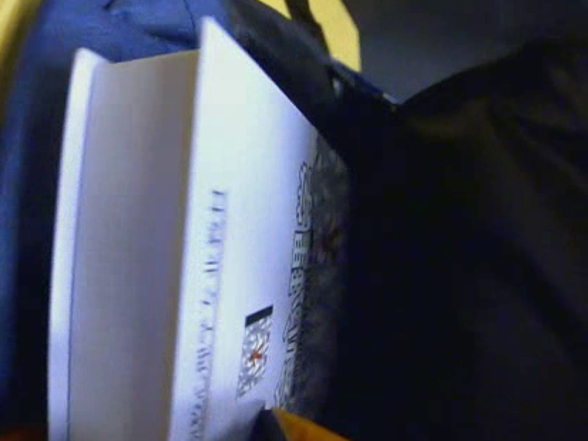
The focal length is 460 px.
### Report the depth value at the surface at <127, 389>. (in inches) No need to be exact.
Estimated at 3 in.

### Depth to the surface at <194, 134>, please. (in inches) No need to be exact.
Somewhere near 3 in.

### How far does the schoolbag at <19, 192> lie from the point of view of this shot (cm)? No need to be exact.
Looks like 10 cm.

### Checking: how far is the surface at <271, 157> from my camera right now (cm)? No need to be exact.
Close to 12 cm.

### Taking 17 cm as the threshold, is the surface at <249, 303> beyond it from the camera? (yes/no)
No

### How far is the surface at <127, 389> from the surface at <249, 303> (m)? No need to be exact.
I get 0.04 m.

